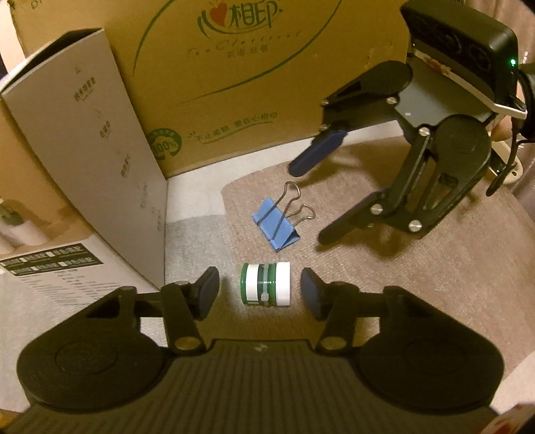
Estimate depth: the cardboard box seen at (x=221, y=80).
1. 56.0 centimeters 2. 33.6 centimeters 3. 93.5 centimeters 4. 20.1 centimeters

4. 20.1 centimeters

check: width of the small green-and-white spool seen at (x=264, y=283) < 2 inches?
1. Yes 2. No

1. Yes

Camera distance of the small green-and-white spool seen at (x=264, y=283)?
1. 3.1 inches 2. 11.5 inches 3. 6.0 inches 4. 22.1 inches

3. 6.0 inches

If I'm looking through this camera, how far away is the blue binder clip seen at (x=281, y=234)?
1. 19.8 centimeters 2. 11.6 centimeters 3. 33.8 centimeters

1. 19.8 centimeters

